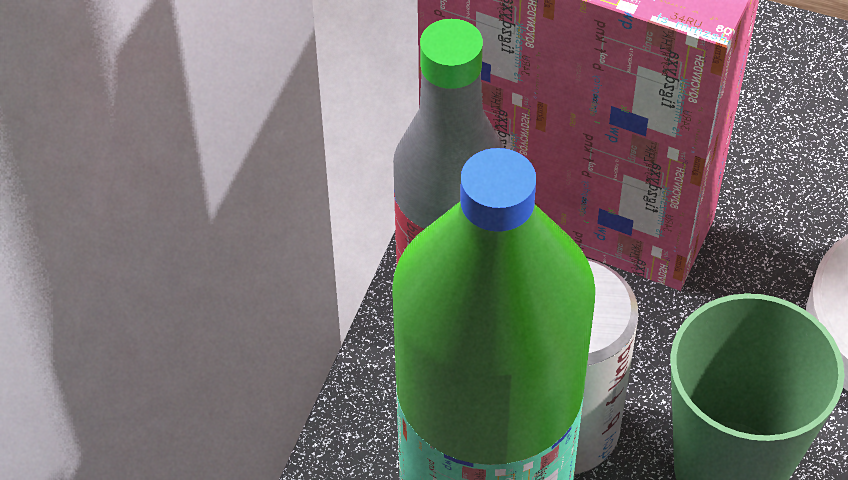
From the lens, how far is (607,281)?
0.92m

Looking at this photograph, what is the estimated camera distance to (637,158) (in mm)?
987

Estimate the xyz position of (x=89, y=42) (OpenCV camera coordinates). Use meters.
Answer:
(-0.188, -0.111, 1.018)

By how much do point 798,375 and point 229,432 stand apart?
0.66 metres

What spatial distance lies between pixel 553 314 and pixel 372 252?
43.64 inches

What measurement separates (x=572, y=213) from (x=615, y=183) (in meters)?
0.05

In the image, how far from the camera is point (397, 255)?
100.3 centimetres

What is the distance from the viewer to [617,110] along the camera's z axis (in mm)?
963

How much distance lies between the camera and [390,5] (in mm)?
2060

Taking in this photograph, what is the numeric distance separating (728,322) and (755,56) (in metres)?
0.28

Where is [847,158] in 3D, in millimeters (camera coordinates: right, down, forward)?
(262, -50, 1121)

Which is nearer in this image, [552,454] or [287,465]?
[552,454]

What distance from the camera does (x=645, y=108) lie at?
95.2 cm

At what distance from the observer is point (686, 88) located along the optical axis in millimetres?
926

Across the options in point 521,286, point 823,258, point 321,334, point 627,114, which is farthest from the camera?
point 321,334

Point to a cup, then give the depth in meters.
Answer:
[750, 388], 0.984 meters

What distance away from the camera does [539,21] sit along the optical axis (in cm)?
93.6

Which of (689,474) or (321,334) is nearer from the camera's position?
(689,474)
